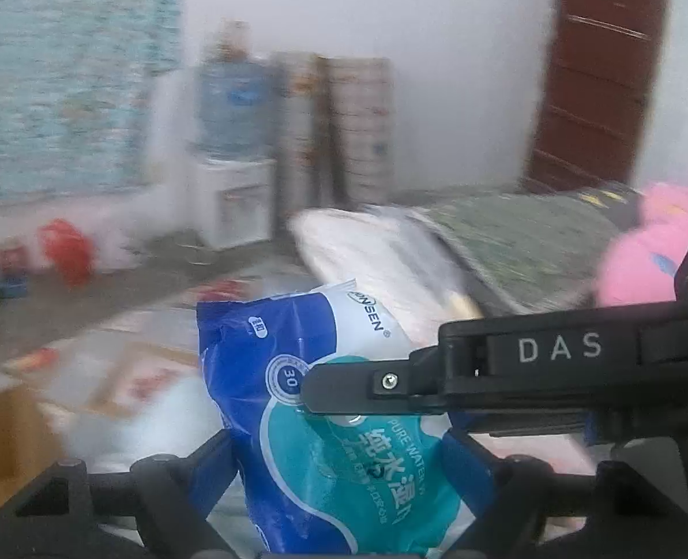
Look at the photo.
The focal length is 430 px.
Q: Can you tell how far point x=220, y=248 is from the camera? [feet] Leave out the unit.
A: 5.5
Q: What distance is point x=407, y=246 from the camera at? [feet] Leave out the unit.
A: 2.0
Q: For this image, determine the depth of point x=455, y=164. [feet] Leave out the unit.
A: 7.6
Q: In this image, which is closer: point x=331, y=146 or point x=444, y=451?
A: point x=444, y=451
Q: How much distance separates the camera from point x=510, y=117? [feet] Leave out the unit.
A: 7.9
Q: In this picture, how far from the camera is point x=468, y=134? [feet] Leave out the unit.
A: 7.5
